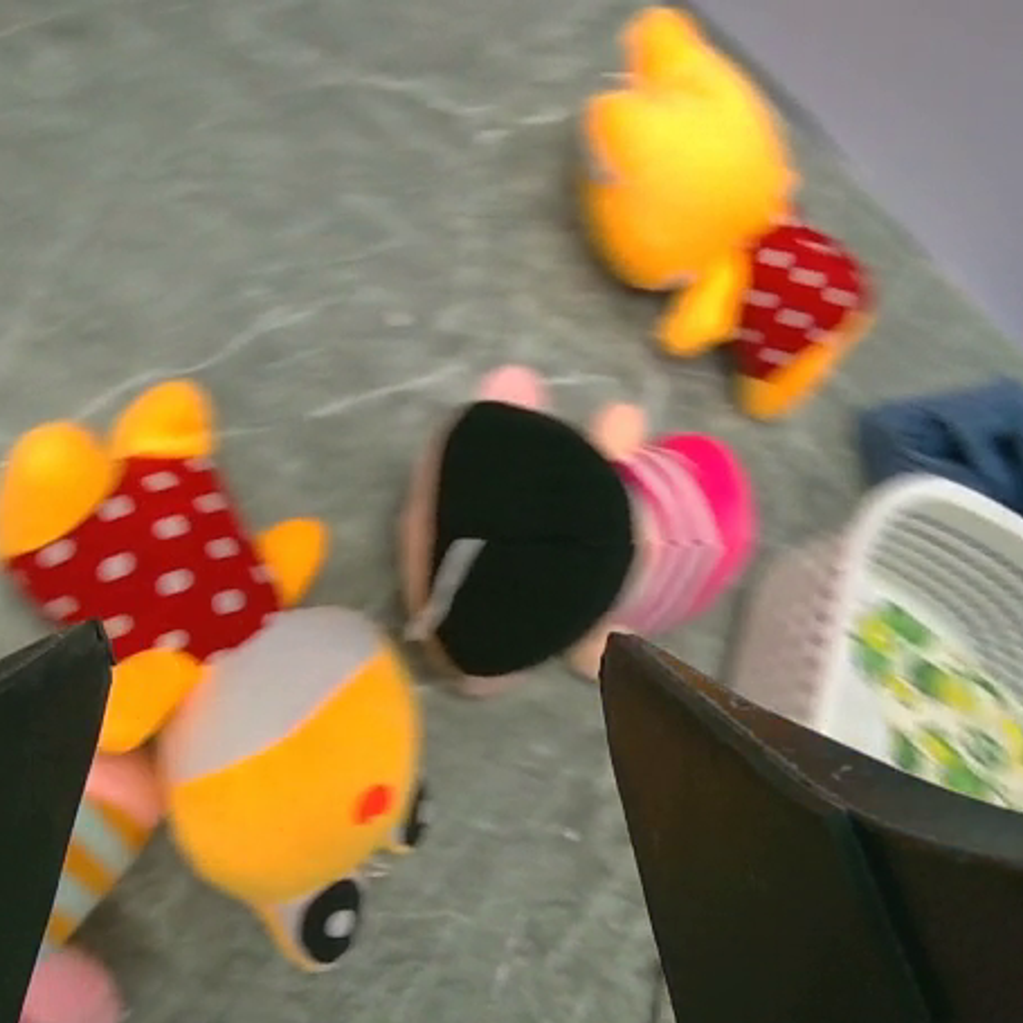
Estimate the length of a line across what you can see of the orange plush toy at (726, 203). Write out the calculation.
Real size ~ 9.6 cm
Endpoints: (619, 277), (790, 160)
Size in pixels = sqrt((790 - 619)**2 + (277 - 160)**2) = 207 px
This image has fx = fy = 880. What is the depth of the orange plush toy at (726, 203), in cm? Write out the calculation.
Depth = focal length * real size / size in pixels = 880 * 9.6 / 207 = 40.8 cm
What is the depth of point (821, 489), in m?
0.517
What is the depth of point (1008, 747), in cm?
44.9
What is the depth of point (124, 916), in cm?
33.2
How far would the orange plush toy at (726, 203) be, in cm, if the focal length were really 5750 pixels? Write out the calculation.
Depth = focal length * real size / size in pixels = 5750 * 9.6 / 207 = 266.7 cm
